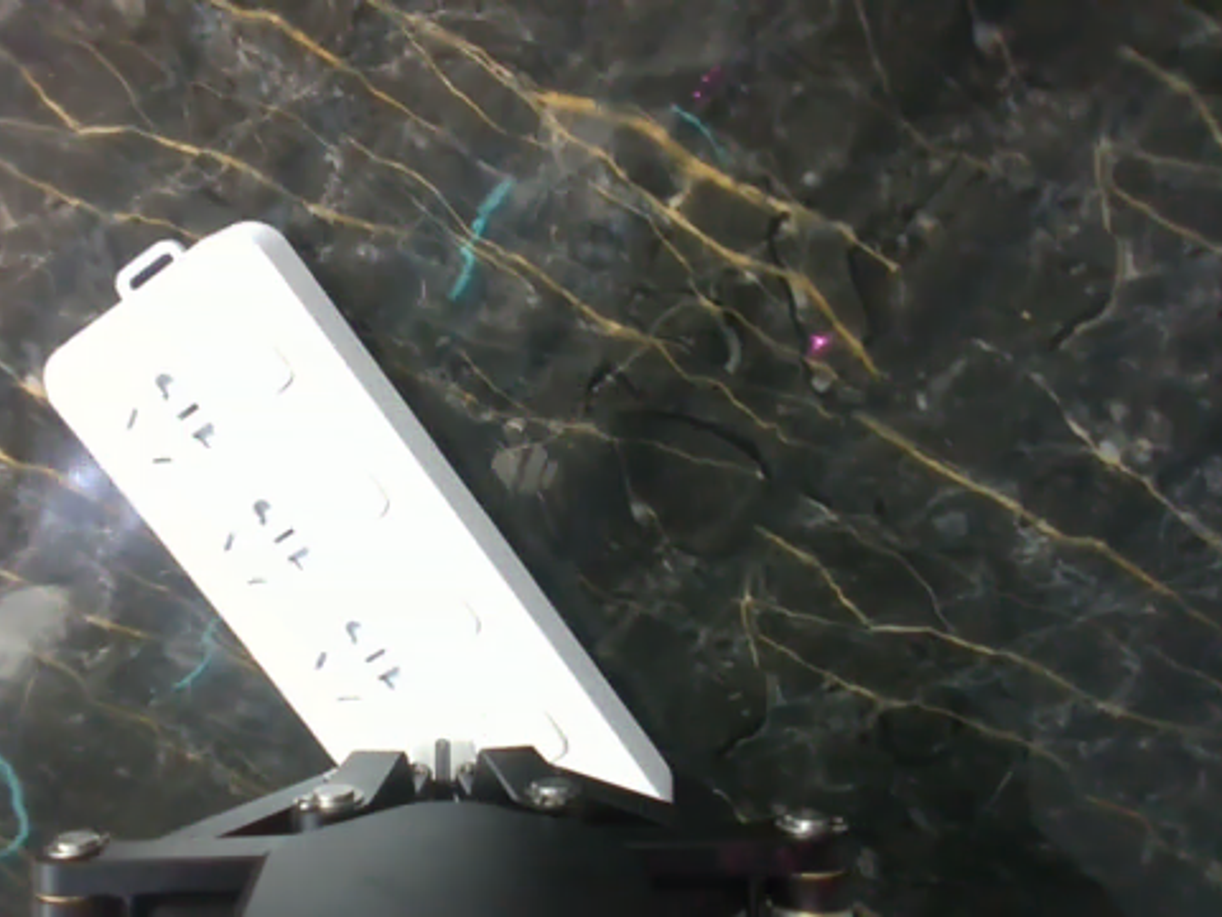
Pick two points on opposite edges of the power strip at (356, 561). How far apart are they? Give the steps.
True size: about 7.5 cm
Opposite edges: (245, 643), (461, 485)
Size in the image = sqrt((461 - 245)^2 + (643 - 485)^2) = 268 px
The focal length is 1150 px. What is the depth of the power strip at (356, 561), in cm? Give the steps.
Distance = focal length * true size / size in the image = 1150 * 7.5 / 268 = 32.2 cm
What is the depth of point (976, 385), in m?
0.303
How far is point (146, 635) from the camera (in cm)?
35.8
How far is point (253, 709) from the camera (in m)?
0.361
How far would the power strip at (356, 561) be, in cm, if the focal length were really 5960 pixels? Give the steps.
Distance = focal length * true size / size in the image = 5960 * 7.5 / 268 = 166.8 cm
